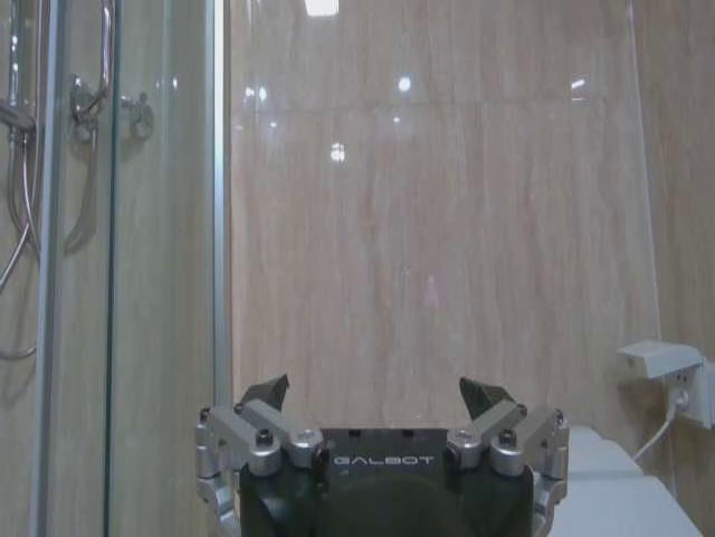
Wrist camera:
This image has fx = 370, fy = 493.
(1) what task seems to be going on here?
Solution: unclear, maybe some bathroom job
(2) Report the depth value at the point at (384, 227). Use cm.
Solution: 90.1 cm
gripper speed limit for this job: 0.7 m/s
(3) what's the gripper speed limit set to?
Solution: 0.7 m/s
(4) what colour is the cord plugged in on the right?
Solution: the cord is white.
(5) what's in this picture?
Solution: a robot gripper is in a bathroom with shiny beige walls, a glass shower enclosure on the left and a white fixture and a power outlet on the right.
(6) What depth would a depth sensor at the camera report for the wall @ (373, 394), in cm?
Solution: 84.0 cm
